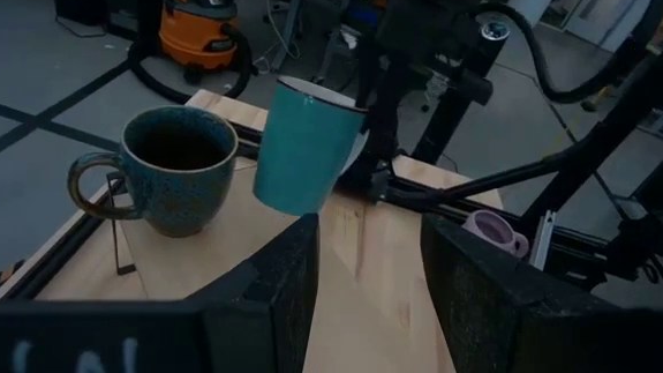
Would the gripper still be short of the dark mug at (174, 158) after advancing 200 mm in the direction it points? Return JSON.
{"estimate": true}
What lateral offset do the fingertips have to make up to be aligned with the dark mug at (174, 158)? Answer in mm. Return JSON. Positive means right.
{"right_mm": -188}
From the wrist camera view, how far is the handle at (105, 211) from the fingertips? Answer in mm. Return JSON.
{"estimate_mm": 323}
